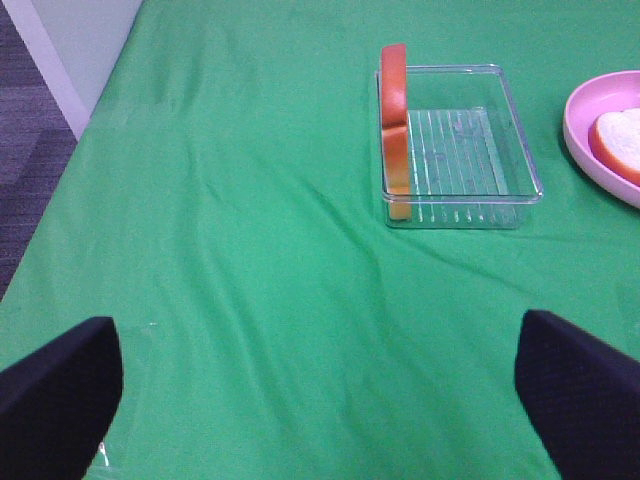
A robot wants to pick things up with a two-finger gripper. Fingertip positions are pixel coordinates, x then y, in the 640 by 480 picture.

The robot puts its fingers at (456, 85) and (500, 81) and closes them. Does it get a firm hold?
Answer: No

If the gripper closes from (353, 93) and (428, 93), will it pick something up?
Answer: Yes

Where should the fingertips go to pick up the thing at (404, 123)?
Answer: [[485, 151], [536, 147]]

